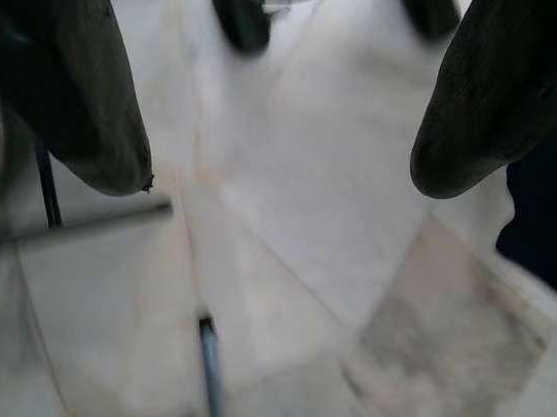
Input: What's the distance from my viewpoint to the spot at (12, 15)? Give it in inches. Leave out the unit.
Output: 3.0
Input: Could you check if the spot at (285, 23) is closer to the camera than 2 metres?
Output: yes
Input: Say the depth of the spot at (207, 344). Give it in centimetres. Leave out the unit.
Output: 59.3
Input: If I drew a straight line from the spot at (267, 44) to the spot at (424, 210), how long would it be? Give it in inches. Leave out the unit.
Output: 13.6
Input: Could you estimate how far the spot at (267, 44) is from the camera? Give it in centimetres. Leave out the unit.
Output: 60.0
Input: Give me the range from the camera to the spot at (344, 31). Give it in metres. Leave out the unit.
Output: 0.614
